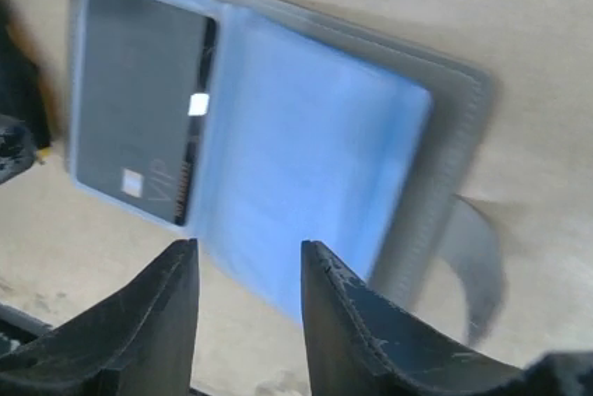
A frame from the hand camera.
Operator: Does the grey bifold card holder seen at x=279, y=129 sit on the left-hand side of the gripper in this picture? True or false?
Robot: false
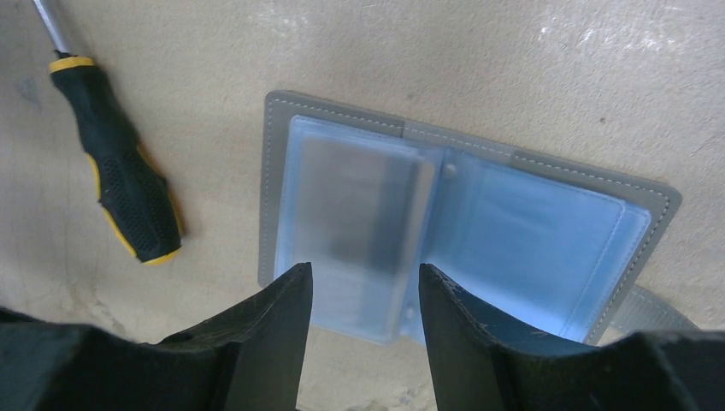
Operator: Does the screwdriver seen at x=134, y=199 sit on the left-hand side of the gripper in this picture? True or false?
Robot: true
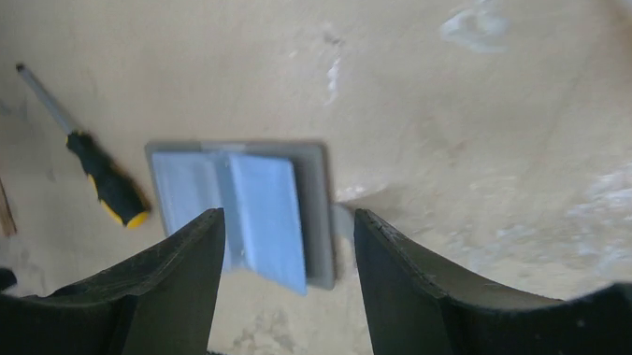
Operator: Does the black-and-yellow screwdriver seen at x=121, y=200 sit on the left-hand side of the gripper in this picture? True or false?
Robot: true
